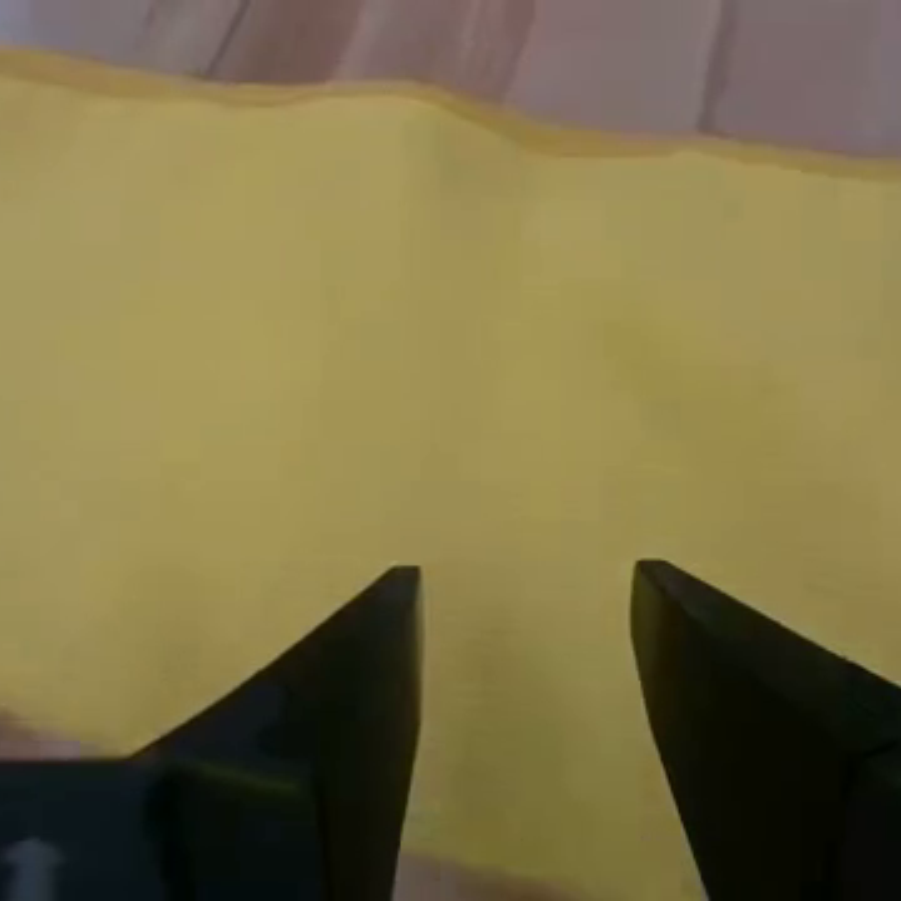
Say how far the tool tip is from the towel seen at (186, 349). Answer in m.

Close to 0.099m.

